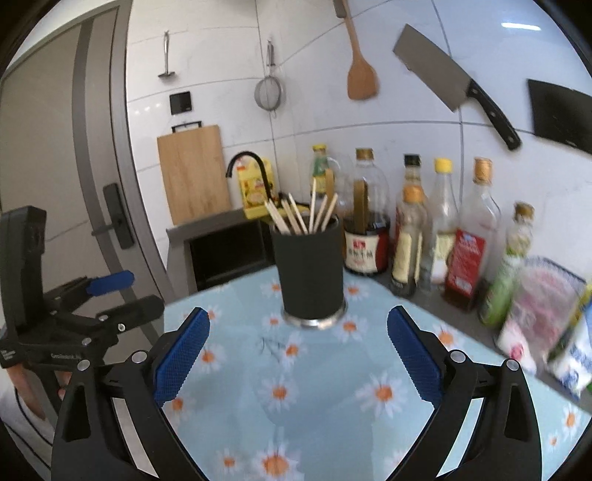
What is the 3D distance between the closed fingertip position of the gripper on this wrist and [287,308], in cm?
24.9

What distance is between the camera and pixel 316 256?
0.308 m

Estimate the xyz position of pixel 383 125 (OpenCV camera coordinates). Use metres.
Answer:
(0.192, -0.262, 0.421)

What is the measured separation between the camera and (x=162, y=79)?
1.971ft

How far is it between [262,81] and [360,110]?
48.7 centimetres

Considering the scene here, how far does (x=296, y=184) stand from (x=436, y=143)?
1.937 ft

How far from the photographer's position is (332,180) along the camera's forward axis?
46.6 cm

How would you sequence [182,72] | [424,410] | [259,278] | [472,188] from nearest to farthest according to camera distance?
[424,410] → [472,188] → [259,278] → [182,72]

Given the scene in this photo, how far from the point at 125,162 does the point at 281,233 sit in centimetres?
79.8

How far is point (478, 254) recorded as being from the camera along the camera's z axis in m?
0.265

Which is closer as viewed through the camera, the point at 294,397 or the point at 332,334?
the point at 294,397

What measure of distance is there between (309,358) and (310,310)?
0.077 metres

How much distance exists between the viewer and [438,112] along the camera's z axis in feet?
0.966

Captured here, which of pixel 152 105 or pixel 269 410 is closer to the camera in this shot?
pixel 269 410

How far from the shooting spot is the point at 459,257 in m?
0.303

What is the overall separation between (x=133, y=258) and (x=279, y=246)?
0.835 meters

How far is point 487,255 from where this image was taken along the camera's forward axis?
0.851 ft

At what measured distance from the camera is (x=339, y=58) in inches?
16.86

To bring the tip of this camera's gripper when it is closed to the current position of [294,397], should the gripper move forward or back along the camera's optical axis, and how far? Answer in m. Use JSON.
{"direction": "forward", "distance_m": 0.112}

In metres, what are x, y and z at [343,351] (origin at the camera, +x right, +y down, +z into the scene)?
(0.070, 0.153, 0.302)

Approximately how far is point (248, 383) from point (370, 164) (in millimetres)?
419

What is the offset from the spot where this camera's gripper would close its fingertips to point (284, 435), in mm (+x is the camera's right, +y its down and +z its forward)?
(-13, 178, 63)

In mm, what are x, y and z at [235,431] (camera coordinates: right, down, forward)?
(-72, 220, 198)

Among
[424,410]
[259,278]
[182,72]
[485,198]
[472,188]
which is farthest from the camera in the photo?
[182,72]

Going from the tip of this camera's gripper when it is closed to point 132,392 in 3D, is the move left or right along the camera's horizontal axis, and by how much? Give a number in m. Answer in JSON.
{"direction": "left", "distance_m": 0.053}

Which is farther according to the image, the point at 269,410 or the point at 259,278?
the point at 259,278

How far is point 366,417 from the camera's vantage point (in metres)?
0.200
